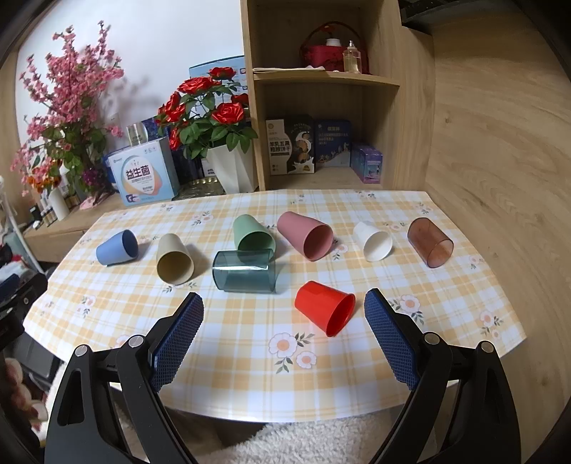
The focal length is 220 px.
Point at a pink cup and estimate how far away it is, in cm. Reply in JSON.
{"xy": [300, 231], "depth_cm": 38.9}
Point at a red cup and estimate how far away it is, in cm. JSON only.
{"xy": [326, 306], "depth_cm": 26.1}
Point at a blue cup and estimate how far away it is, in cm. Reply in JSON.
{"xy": [121, 248], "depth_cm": 40.0}
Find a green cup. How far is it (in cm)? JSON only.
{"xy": [244, 234], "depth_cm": 37.7}
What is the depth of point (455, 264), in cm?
36.0
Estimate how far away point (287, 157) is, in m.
0.80
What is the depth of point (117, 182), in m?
0.71
